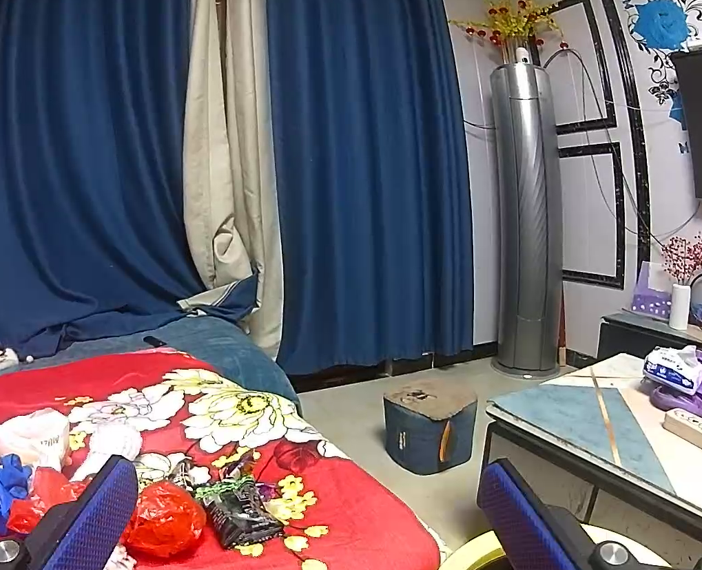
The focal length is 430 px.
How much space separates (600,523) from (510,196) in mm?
1960

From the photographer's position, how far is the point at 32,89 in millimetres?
1328

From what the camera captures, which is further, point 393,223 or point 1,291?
point 393,223

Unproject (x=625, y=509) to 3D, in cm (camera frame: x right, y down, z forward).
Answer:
(48.2, 35.4, 53.1)

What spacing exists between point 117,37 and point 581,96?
243.2cm

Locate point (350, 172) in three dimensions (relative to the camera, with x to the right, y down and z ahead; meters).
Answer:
(0.004, -0.555, 2.031)

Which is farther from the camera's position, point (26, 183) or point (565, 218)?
point (565, 218)

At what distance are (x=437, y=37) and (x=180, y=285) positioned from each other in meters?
1.958

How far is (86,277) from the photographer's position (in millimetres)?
1524

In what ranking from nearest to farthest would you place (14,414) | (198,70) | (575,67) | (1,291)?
(14,414), (1,291), (198,70), (575,67)

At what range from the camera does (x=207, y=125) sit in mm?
1648

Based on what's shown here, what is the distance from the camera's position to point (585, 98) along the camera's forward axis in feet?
6.632

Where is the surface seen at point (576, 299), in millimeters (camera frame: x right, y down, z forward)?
(1350, 46, 2269)

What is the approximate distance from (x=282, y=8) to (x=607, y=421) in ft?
7.156

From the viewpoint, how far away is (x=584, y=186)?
2133mm

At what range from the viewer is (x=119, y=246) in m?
1.606

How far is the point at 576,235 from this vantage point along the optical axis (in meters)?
2.217

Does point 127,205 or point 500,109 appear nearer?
point 127,205

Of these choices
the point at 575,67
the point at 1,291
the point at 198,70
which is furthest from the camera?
the point at 575,67

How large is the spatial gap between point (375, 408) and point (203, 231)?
1090mm

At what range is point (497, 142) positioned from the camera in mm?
2313

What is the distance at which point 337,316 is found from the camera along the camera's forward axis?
205.8 cm

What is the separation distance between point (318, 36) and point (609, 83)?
1.602 m
